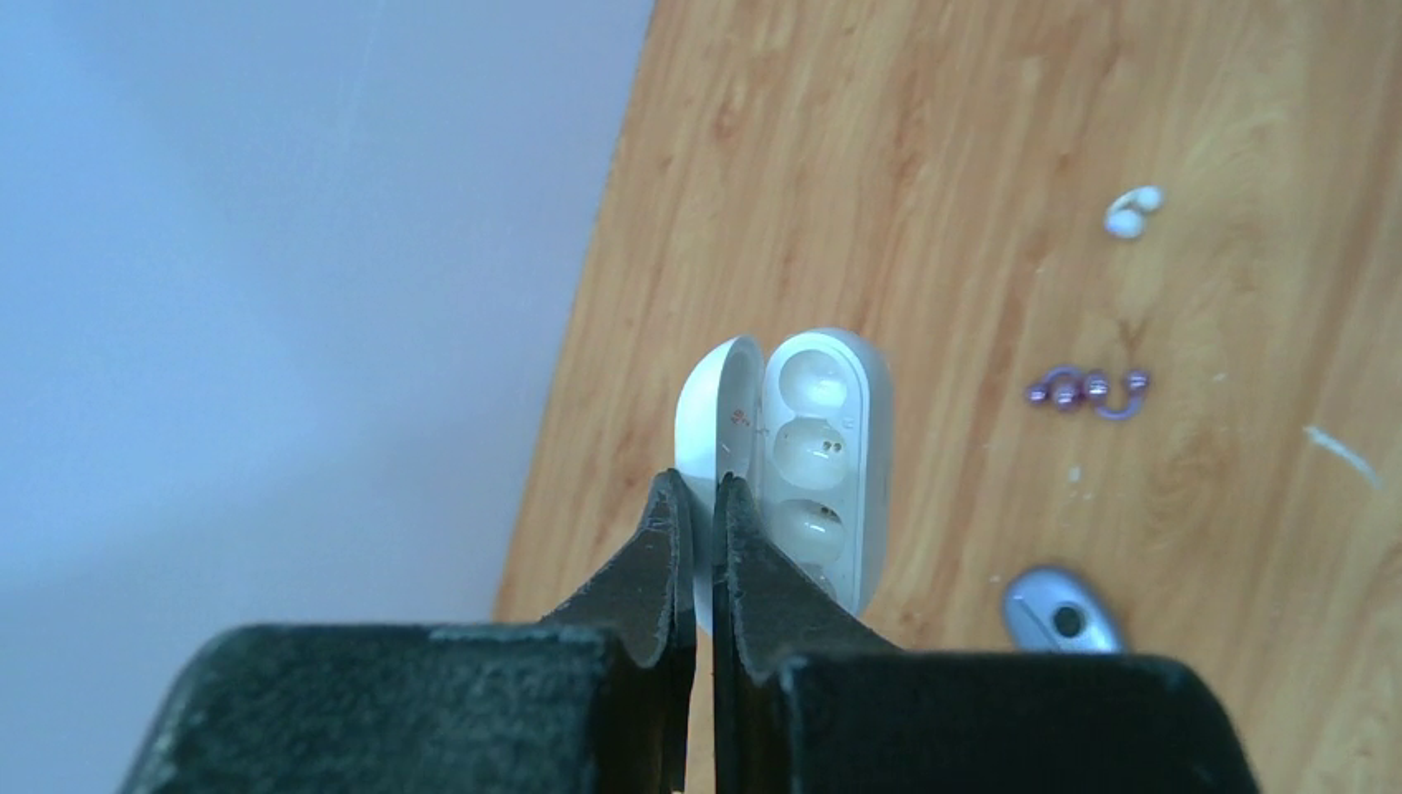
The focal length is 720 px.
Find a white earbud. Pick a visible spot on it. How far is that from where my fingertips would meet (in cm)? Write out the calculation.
Where the fingertips would meet: at (707, 488), depth: about 14.9 cm
White earbud: at (1126, 214), depth: about 36.7 cm
Forward = object depth - fingertip depth = 36.7 - 14.9 = 21.8 cm
Right of the fingertips: about 21.5 cm
Down from the fingertips: about -11.5 cm
Distance = sqrt(forward^2 + right^2 + down^2) = sqrt(21.8^2 + 21.5^2 + (-11.5)^2) = 32.7 cm
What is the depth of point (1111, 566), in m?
0.35
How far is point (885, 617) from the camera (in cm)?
42.9
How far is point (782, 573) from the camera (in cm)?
9.3
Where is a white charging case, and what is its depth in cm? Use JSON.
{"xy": [781, 422], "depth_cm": 15.0}
